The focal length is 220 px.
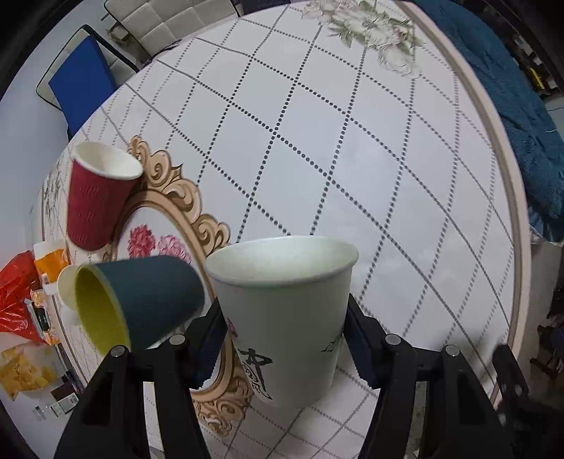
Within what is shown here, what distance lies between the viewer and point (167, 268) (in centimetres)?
15.4

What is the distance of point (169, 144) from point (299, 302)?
0.213 meters

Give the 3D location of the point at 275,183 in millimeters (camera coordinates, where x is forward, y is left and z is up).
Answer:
(177, 6, 47)

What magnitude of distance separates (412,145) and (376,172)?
4.8 centimetres

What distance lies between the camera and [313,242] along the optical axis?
130 millimetres

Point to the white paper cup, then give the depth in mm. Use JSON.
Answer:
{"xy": [282, 317], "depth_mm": 72}

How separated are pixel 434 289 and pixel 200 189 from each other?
0.771 ft

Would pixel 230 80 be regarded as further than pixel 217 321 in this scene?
Yes

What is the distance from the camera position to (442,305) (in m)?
0.157

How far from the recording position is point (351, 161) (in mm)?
166

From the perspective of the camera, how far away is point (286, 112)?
173mm

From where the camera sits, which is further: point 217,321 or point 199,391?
point 199,391

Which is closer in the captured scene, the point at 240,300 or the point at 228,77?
the point at 240,300

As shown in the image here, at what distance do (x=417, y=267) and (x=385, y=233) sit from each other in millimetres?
44

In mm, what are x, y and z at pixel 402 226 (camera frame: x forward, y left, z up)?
(162, -100, 11)

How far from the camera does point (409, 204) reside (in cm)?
16.0

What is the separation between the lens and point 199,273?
0.192 m

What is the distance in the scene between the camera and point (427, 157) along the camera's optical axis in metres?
0.154
